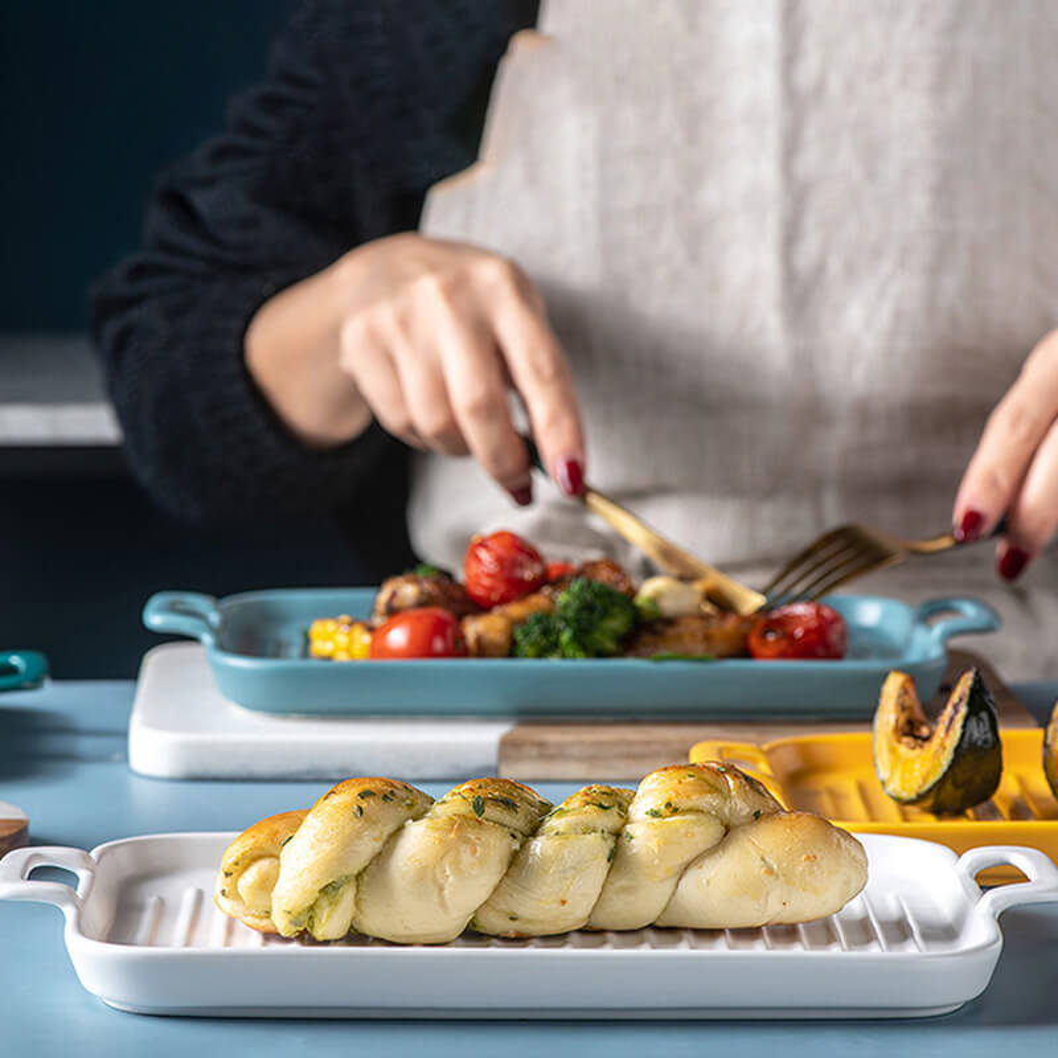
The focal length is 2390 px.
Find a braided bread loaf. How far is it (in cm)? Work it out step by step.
Location: (538, 862)
Opposite edges: (221, 868), (861, 852)
Apparent size = √((861 - 221)² + (868 - 852)²) = 640 px
True size ≈ 19.6 cm
Distance from the camera = focal length · true size / apparent size = 2390 · 19.6 / 640 = 73.2 cm
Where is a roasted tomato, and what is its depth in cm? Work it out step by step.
Location: (799, 634)
Opposite edges: (750, 636), (845, 630)
Apparent size = √((845 - 750)² + (636 - 630)²) = 95 px
True size ≈ 4.1 cm
Distance from the camera = focal length · true size / apparent size = 2390 · 4.1 / 95 = 103.1 cm
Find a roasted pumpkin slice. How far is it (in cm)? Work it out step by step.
Location: (938, 749)
Opposite edges: (885, 681), (984, 800)
Apparent size = √((984 - 885)² + (800 - 681)²) = 155 px
True size ≈ 5.4 cm
Distance from the camera = focal length · true size / apparent size = 2390 · 5.4 / 155 = 83.3 cm
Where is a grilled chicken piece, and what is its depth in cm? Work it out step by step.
Location: (692, 636)
Opposite edges: (628, 642), (749, 631)
Apparent size = √((749 - 628)² + (642 - 631)²) = 121 px
True size ≈ 5.2 cm
Distance from the camera = focal length · true size / apparent size = 2390 · 5.2 / 121 = 102.7 cm
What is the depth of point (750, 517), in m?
1.286
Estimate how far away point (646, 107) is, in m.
1.297
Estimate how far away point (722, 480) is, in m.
1.288
